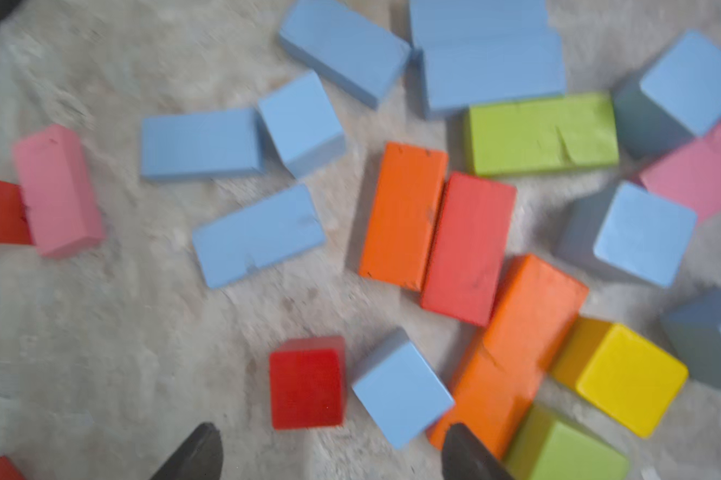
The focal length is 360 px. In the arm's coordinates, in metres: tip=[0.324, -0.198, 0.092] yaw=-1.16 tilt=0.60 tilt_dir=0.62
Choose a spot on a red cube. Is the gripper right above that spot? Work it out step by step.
Red cube: at (306, 383)
Spot straight below the gripper: (353, 375)
Error right in the image: about -0.019 m
Error up in the image: about -0.003 m
Image right, in the arm's axes = (cos(yaw), sin(yaw)) = (cos(-1.16), sin(-1.16)) = (0.399, -0.917)
Image up, in the arm's axes = (-sin(yaw), cos(yaw)) = (0.917, 0.399)
Move = error right * image right + error up * image up = -0.019 * (0.399, -0.917) + (-0.003) * (0.917, 0.399) = (-0.010, 0.016) m
Goal = tip + move = (0.324, -0.198) + (-0.010, 0.016) = (0.314, -0.182) m
Length of the move = sqrt((-0.010)^2 + 0.016^2) = 0.019 m
Lined up (within 0.02 m)? 0.019 < 0.02, so yes
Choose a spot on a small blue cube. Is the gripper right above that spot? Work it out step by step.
Small blue cube: at (400, 387)
Spot straight below the gripper: (353, 375)
Error right in the image: about 0.018 m
Error up in the image: about -0.003 m
Image right, in the arm's axes = (cos(yaw), sin(yaw)) = (cos(-1.16), sin(-1.16)) = (0.399, -0.917)
Image up, in the arm's axes = (-sin(yaw), cos(yaw)) = (0.917, 0.399)
Move = error right * image right + error up * image up = 0.018 * (0.399, -0.917) + (-0.003) * (0.917, 0.399) = (0.004, -0.018) m
Goal = tip + move = (0.324, -0.198) + (0.004, -0.018) = (0.328, -0.216) m
Length of the move = sqrt(0.004^2 + (-0.018)^2) = 0.018 m
Lined up (within 0.02 m)? 0.018 < 0.02, so yes
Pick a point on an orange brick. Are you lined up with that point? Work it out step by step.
Orange brick: at (512, 356)
Spot straight below the gripper: (353, 375)
Error right in the image: about 0.065 m
Error up in the image: about 0.007 m
Image right, in the arm's axes = (cos(yaw), sin(yaw)) = (cos(-1.16), sin(-1.16)) = (0.399, -0.917)
Image up, in the arm's axes = (-sin(yaw), cos(yaw)) = (0.917, 0.399)
Move = error right * image right + error up * image up = 0.065 * (0.399, -0.917) + 0.007 * (0.917, 0.399) = (0.032, -0.057) m
Goal = tip + move = (0.324, -0.198) + (0.032, -0.057) = (0.356, -0.255) m
Length of the move = sqrt(0.032^2 + (-0.057)^2) = 0.065 m
Lined up (within 0.02 m)? 0.065 >= 0.02, so no
